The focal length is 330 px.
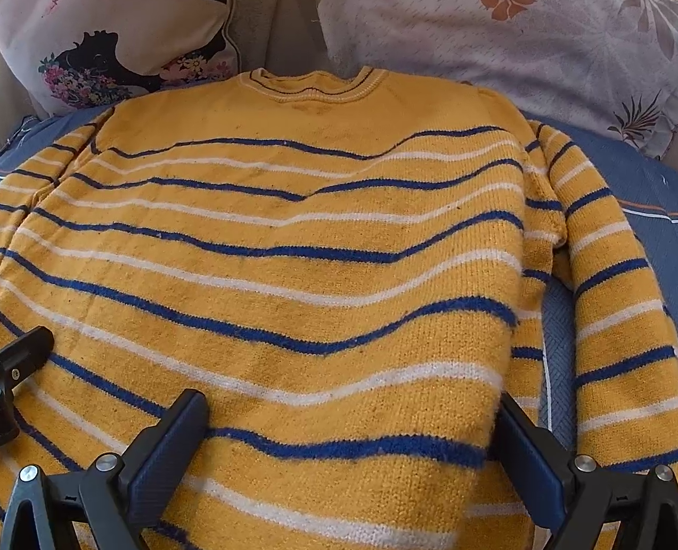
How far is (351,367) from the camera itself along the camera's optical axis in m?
0.106

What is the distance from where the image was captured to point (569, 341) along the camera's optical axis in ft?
0.410

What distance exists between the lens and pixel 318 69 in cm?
33.1

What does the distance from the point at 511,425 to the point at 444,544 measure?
42 mm

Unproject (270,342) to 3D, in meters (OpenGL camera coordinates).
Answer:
(-0.027, -0.026, -0.125)

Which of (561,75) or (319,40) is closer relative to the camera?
(561,75)

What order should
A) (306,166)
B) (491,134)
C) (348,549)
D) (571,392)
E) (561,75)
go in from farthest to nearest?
(561,75)
(306,166)
(491,134)
(571,392)
(348,549)

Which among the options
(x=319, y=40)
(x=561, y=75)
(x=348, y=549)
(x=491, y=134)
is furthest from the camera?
(x=319, y=40)

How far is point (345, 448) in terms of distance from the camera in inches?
3.18

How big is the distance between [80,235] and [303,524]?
207 mm

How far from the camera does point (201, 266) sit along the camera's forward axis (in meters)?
0.148

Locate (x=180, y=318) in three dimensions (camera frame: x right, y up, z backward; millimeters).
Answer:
(-69, -18, -131)

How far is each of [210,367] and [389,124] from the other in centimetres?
19.4

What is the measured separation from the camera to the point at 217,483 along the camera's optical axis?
0.292ft

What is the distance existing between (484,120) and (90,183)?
0.934 ft

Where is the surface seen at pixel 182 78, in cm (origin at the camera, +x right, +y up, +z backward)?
(-18.0, 22.8, -29.6)

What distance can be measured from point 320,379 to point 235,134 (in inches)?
7.30

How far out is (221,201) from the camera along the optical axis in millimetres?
174

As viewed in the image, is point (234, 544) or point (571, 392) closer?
point (234, 544)

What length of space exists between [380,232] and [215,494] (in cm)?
12.8

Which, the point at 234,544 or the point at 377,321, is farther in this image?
the point at 377,321

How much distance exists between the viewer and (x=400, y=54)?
0.265 metres

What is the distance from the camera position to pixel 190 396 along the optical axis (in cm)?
10.0
